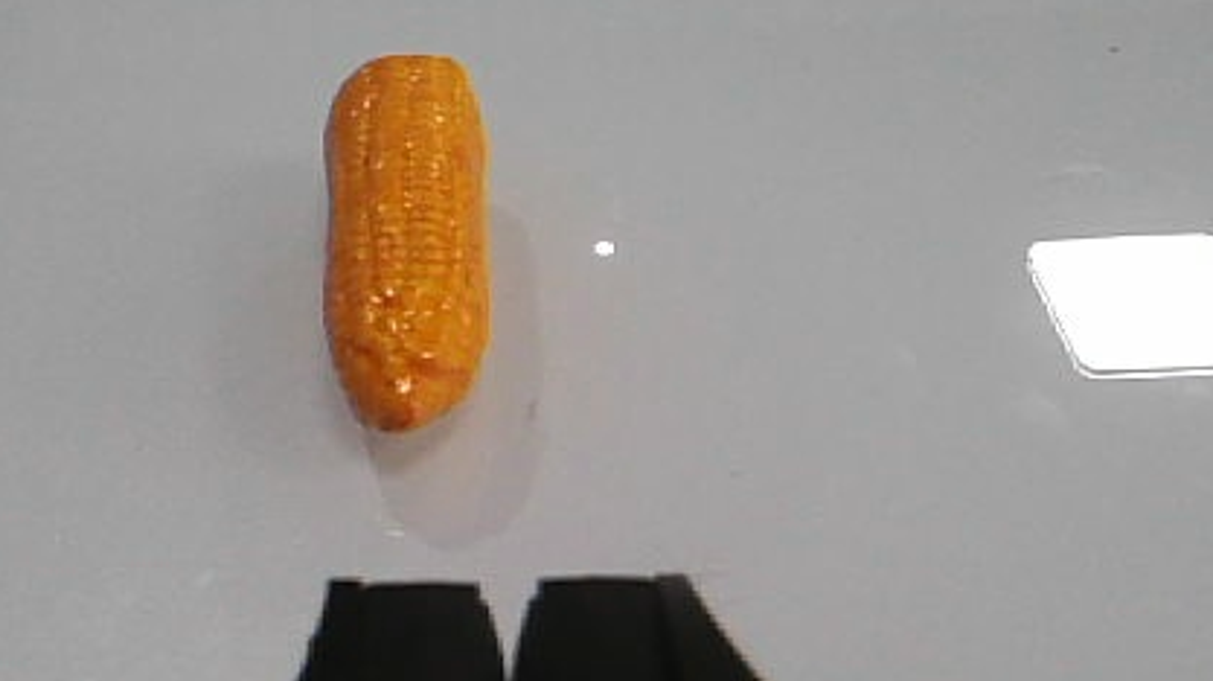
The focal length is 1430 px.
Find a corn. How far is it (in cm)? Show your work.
Location: (402, 144)
Endpoints: (330, 243), (484, 243)
Size in the image = 484 - 330 = 154 px
Real size ≈ 3.8 cm
Distance from the camera = focal length · real size / size in the image = 1430 · 3.8 / 154 = 35.3 cm
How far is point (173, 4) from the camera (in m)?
0.542
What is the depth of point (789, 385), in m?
0.347
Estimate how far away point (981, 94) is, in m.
0.450
